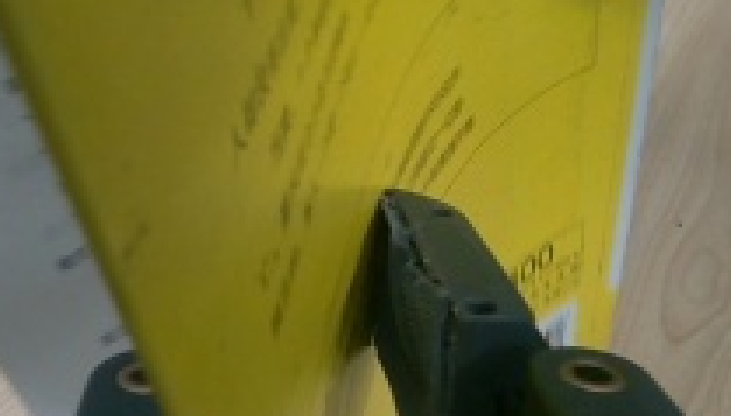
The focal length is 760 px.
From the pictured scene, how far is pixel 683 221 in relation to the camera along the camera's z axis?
30.3 cm

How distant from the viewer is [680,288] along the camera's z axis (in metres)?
0.28

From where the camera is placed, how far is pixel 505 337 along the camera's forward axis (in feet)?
0.23

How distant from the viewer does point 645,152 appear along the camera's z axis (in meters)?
0.32

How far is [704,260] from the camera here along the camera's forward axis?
11.58 inches

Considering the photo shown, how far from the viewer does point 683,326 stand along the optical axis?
27.5cm
